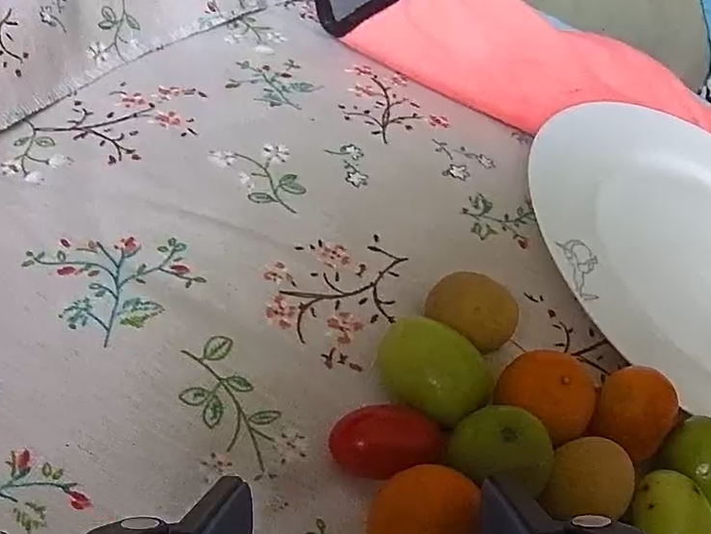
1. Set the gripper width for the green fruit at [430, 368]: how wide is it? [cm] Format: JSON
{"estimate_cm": 3.5}
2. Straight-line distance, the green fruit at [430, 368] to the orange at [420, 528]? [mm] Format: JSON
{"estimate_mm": 50}
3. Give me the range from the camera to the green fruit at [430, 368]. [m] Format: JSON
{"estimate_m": 0.202}
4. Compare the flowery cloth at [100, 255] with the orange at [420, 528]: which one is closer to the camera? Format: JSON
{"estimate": "orange"}
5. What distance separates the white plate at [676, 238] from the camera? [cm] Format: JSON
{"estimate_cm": 30.3}
